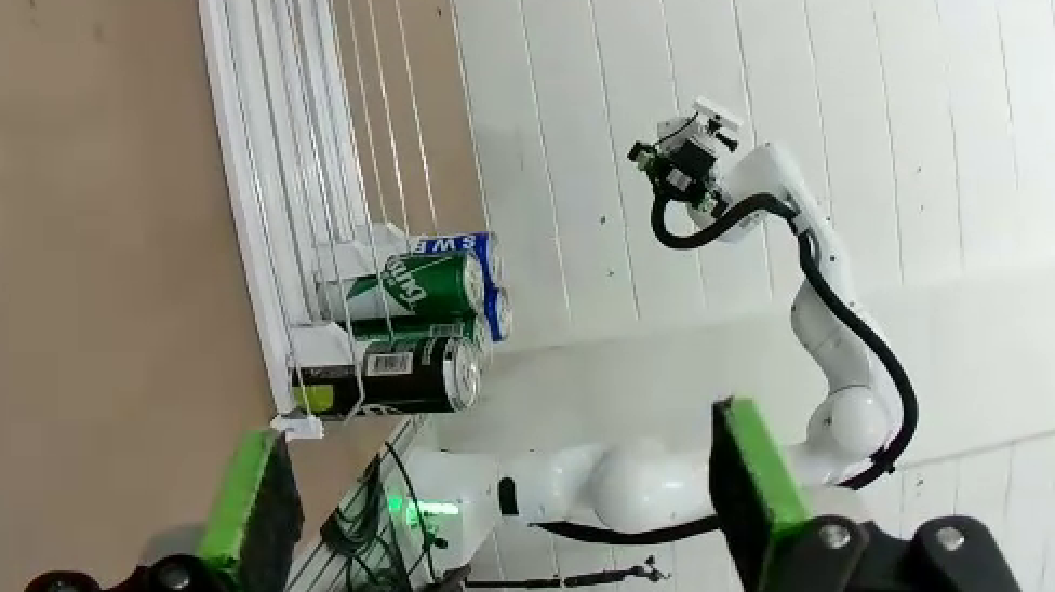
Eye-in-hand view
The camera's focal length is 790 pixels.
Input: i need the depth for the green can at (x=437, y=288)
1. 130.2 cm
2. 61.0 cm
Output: 2
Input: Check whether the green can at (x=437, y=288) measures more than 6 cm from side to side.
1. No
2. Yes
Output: 1
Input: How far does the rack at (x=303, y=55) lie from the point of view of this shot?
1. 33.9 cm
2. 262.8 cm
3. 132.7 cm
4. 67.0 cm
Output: 4
